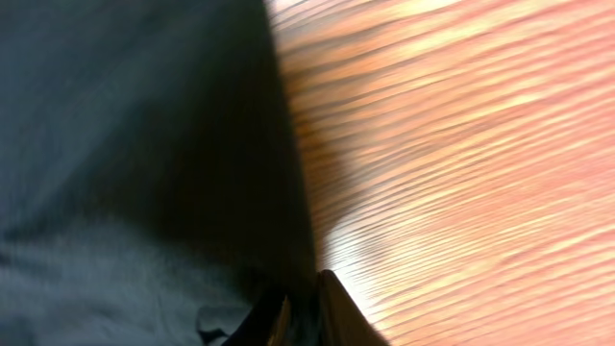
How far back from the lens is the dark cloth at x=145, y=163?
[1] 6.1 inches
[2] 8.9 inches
[1] 6.1 inches

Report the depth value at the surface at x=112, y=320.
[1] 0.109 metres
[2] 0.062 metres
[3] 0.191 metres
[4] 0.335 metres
[3] 0.191 metres

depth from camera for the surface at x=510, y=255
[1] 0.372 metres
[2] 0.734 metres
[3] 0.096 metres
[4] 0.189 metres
[4] 0.189 metres

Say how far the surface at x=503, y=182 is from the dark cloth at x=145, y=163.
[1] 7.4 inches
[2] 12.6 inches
[1] 7.4 inches

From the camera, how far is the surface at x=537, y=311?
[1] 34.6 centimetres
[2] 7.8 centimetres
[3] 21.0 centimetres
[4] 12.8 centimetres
[3] 21.0 centimetres

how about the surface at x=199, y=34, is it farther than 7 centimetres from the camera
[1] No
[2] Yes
[2] Yes

